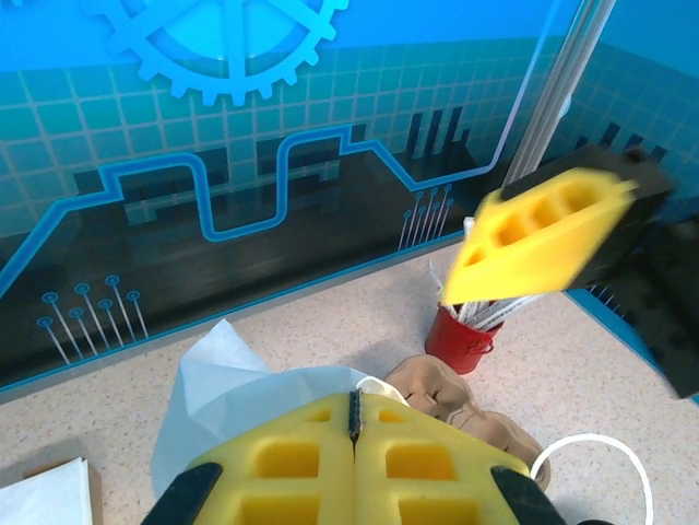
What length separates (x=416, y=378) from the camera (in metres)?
0.578

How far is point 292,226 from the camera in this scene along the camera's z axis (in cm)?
69.3

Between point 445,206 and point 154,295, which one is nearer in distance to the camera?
point 154,295

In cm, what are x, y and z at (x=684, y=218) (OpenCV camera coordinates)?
(11.6, -1.5, 14.6)

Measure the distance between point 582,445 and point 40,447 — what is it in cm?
73.3

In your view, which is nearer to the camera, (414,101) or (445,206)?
(414,101)

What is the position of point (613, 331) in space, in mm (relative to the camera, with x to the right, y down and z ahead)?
(493, 131, 787)

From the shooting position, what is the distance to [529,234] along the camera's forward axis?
0.137m

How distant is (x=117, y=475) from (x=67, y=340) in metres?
0.207

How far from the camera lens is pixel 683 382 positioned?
14.9cm

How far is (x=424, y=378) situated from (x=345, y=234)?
1.005 feet

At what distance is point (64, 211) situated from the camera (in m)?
0.487

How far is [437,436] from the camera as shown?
2.76 inches

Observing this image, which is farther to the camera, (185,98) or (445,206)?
(445,206)

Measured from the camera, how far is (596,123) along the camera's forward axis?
0.769m

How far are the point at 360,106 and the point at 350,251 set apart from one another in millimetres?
285

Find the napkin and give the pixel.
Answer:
[235,383]

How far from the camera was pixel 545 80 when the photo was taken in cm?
78.4
